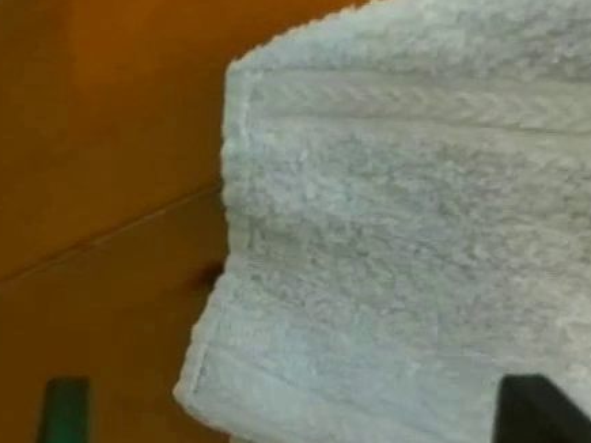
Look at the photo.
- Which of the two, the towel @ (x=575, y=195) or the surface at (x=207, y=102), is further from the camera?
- the surface at (x=207, y=102)
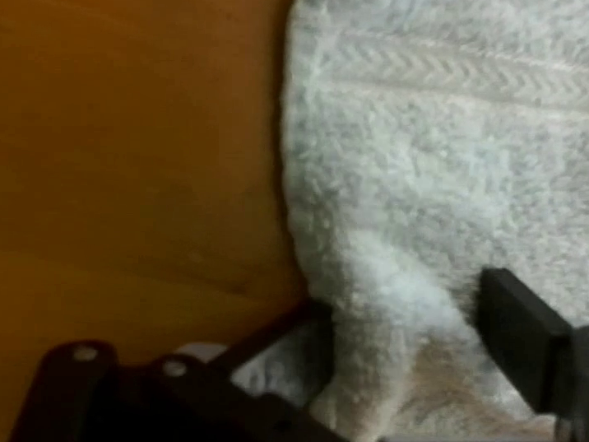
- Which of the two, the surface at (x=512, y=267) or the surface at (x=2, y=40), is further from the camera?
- the surface at (x=512, y=267)
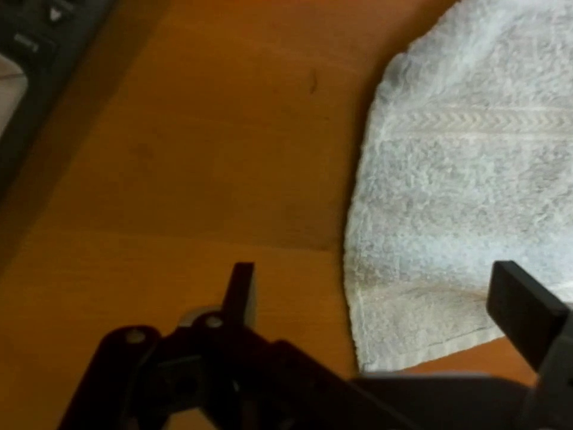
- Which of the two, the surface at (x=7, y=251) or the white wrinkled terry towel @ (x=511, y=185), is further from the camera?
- the white wrinkled terry towel @ (x=511, y=185)
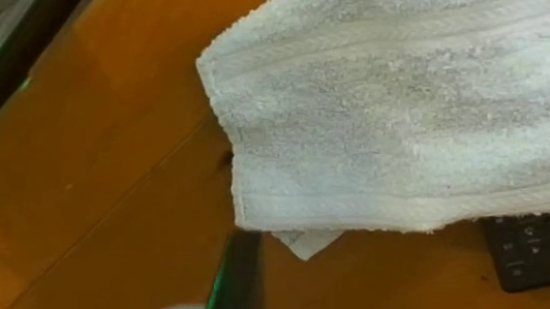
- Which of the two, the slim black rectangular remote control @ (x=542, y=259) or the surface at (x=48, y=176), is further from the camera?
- the surface at (x=48, y=176)
